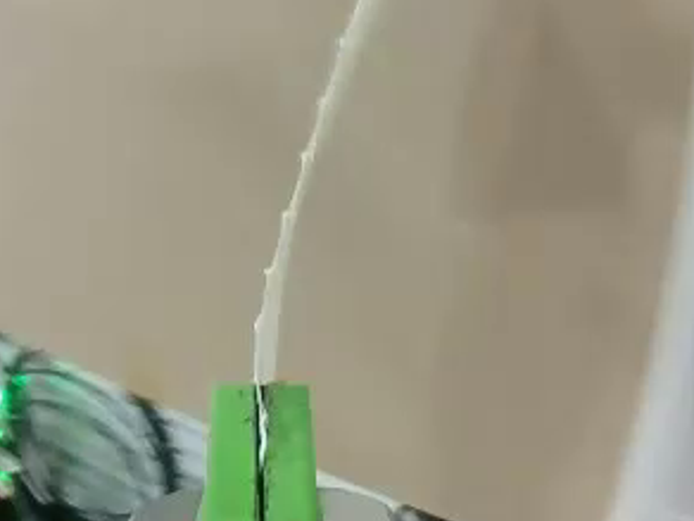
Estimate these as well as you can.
the surface at <645, 367> compared to the surface at <319, 346>, nearer: surface at <645, 367>
range to the surface at <381, 229> (centimeters): 41.0
camera range to the surface at <483, 41> (centimeters): 34.6
the surface at <381, 229> distance from the surface at <136, 467> (centimeters): 54.2
